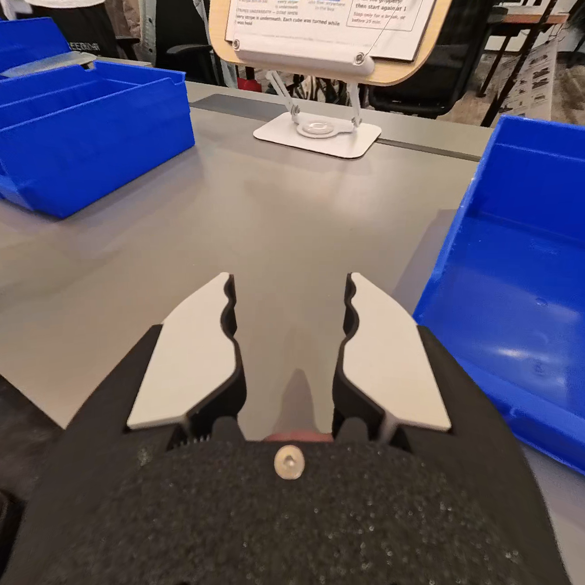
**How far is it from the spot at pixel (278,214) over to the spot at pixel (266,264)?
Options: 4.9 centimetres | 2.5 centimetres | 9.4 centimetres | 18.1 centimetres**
9.4 centimetres

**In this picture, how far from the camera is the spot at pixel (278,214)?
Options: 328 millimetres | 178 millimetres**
328 millimetres

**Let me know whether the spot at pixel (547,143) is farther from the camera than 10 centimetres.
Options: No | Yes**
Yes

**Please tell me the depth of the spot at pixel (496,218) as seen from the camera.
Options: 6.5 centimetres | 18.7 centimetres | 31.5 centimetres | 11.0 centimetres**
31.5 centimetres

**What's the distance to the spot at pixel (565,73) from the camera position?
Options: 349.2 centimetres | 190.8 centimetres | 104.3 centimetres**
349.2 centimetres

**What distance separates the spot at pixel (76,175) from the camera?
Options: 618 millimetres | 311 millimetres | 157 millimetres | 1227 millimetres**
311 millimetres

